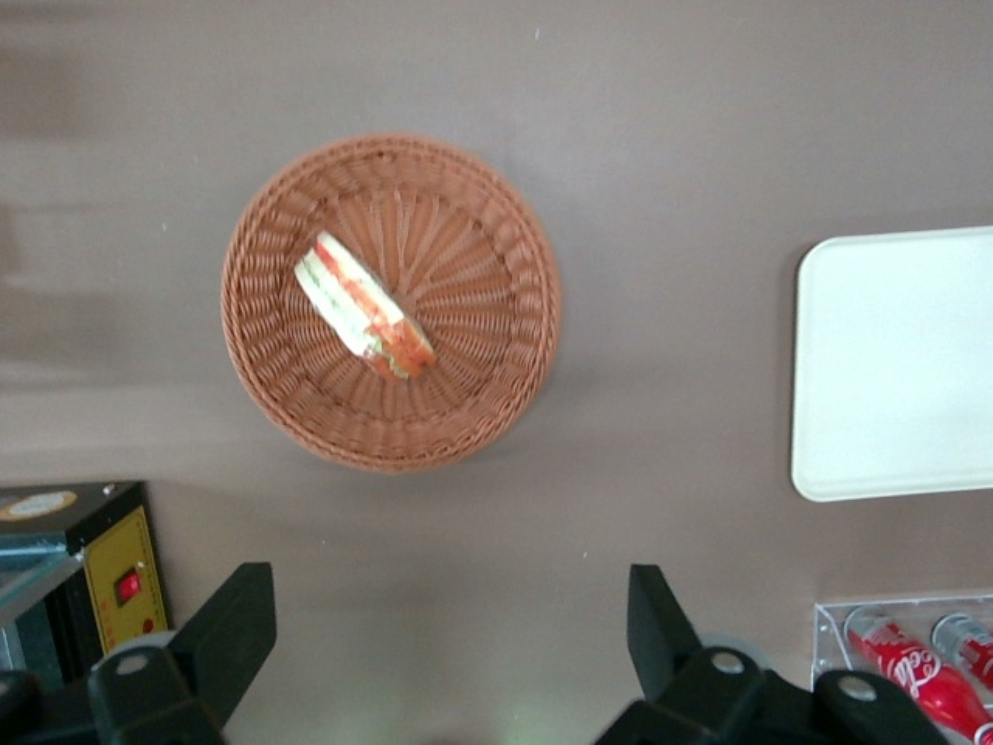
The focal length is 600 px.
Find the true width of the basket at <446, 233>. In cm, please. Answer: approx. 29.2 centimetres
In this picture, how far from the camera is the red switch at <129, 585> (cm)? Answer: approx. 56.6 centimetres
